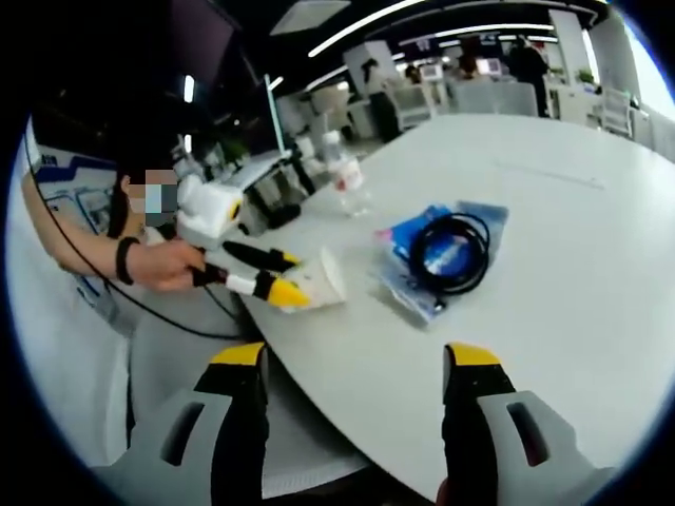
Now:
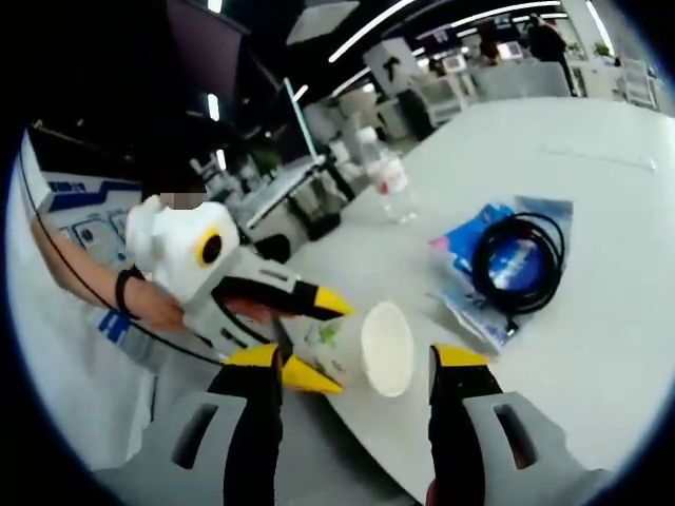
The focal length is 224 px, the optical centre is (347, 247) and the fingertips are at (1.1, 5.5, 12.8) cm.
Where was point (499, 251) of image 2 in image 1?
[435, 244]
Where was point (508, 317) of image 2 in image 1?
[437, 297]
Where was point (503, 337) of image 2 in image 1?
[432, 312]
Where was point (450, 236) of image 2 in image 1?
[395, 229]
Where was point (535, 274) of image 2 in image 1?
[463, 264]
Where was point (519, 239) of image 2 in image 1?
[454, 235]
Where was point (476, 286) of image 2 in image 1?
[411, 270]
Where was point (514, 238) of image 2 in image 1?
[450, 234]
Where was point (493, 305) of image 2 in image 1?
[425, 286]
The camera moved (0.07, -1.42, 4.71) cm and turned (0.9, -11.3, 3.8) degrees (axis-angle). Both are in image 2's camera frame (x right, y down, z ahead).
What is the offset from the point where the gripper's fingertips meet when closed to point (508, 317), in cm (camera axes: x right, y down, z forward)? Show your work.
Same point in image 1: (437, 297)
Lens distortion: too large to triangulate
Depth: about 15.4 cm
Right of the camera: about 14.4 cm
Down from the camera: about 6.3 cm
From the fingertips = (right, down, depth) - fingertips = (14.4, 6.3, 15.4) - (1.1, 5.5, 12.8) = (13.3, 0.8, 2.6) cm
Would the fingertips close on that exact spot? no
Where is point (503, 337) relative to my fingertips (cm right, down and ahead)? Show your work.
Same point in image 1: (432, 312)
Lens distortion: too large to triangulate
Depth: about 14.6 cm
Right of the camera: about 13.4 cm
Down from the camera: about 7.8 cm
From the fingertips = (right, down, depth) - fingertips = (13.4, 7.8, 14.6) - (1.1, 5.5, 12.8) = (12.3, 2.3, 1.8) cm
Would the fingertips close on that exact spot? no
